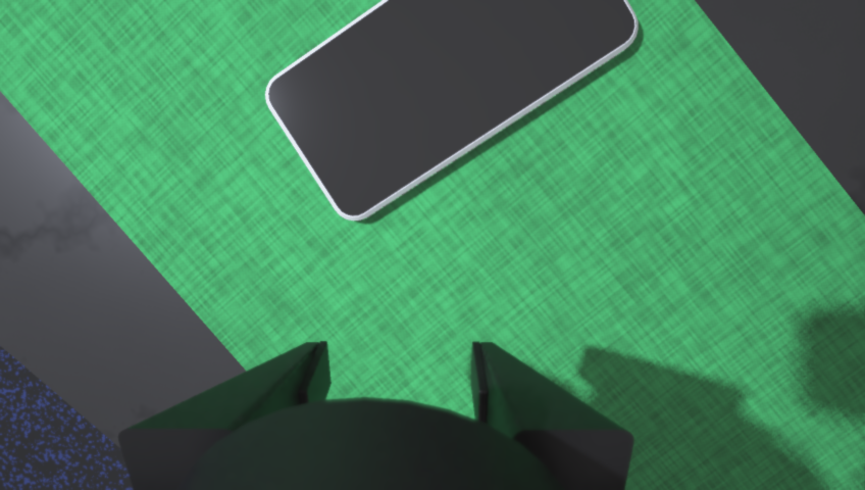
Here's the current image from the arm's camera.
The gripper's remaining advance to be level with the phone at pixel 433,86 is 8.6 centimeters.
The gripper's remaining advance to be level with point 783,442 is 4.7 centimeters.
The gripper's remaining advance to be level with point 451,168 is 8.5 centimeters.
